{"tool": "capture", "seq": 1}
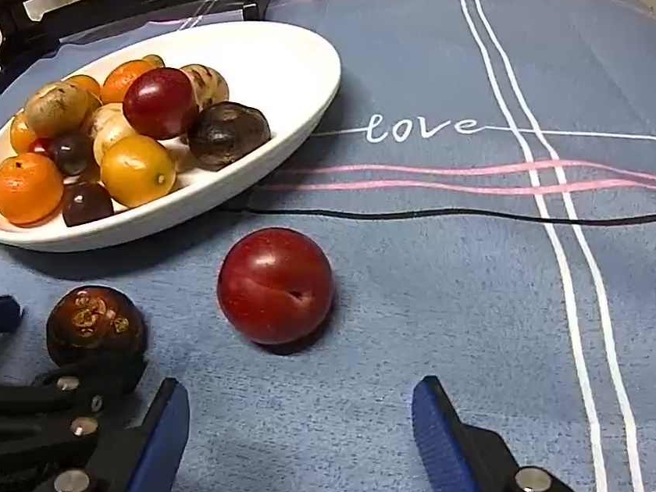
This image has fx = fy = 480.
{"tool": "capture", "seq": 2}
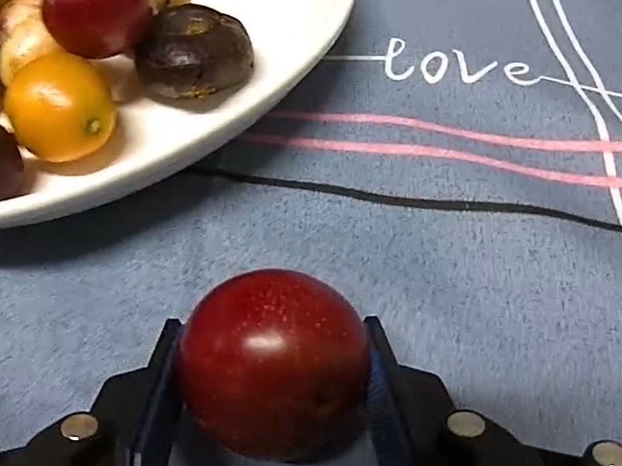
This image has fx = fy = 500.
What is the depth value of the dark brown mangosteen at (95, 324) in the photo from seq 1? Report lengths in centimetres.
~17.6 cm
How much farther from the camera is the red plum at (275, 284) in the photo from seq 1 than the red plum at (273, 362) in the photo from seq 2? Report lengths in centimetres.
6.9 cm
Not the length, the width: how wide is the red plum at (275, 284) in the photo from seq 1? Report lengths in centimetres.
~4.2 cm
